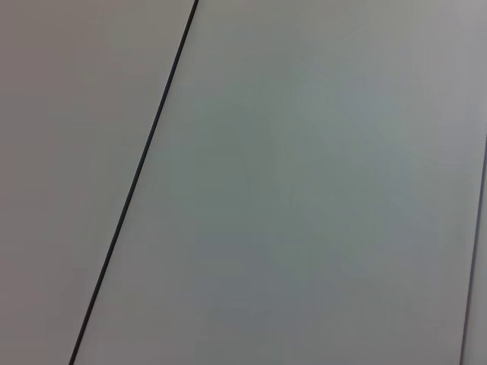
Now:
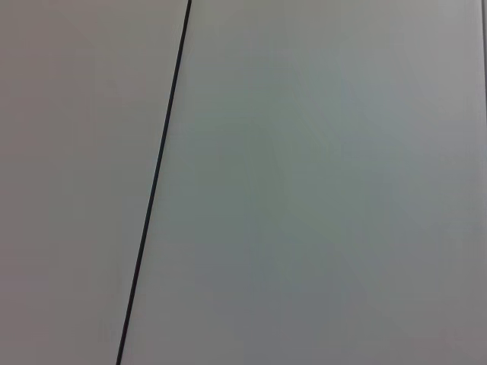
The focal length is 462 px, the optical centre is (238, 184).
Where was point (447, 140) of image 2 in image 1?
[447, 140]
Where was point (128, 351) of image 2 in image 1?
[101, 301]
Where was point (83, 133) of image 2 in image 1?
[84, 77]
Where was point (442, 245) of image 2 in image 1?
[425, 243]
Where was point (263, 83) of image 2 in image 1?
[273, 55]
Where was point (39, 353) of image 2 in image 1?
[11, 289]
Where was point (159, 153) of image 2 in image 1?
[158, 110]
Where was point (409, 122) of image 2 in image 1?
[411, 116]
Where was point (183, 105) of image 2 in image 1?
[189, 65]
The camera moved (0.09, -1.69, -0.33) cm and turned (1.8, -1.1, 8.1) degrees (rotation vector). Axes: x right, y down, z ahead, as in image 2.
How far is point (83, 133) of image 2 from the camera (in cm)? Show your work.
Same point in image 1: (84, 77)
Lens distortion: small
Without the rotation = (84, 77) rotated by (-1.8, 1.1, -8.1) degrees = (82, 115)
Disparity in y = 115 - 133 = -18 px
Pixels from centre = 115 - 184 = -69 px
Depth = (focal length * move down - pixels from centre * move ahead) / disparity = (462 * (-1.69) - (-69) * (-0.33)) / (-18) = (-780.78 - 22.77) / (-18) = -803.55 / (-18) = 44.6 cm
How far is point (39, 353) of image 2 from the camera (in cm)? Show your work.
Same point in image 1: (11, 289)
Lens distortion: small
Without the rotation = (11, 289) rotated by (-1.8, 1.1, -8.1) degrees = (38, 334)
Disparity in y = 334 - 353 = -19 px
Pixels from centre = 334 - 184 = 150 px
Depth = (focal length * move down - pixels from centre * move ahead) / disparity = (462 * (-1.69) - 150 * (-0.33)) / (-19) = (-780.78 - (-49.5)) / (-19) = -731.28 / (-19) = 38.5 cm
